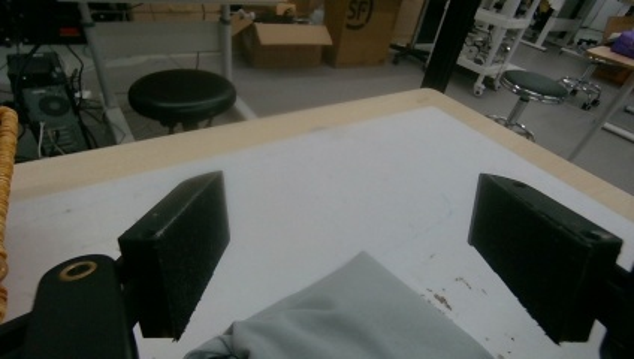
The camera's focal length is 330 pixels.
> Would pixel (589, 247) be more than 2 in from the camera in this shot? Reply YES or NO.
YES
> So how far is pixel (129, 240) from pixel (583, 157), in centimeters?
252.6 cm
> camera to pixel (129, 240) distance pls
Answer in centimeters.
6.3 cm
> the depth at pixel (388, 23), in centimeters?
248.2 cm
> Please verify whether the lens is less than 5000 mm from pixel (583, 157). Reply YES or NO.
YES
